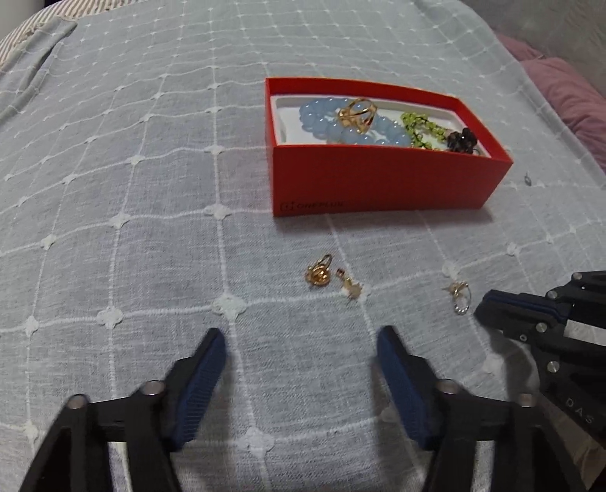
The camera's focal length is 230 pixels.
- Where in the image do you see a grey checked cloth, and how far from the camera (in m)?
= [152, 227], 0.16 m
- Does the photo show an earring?
= yes
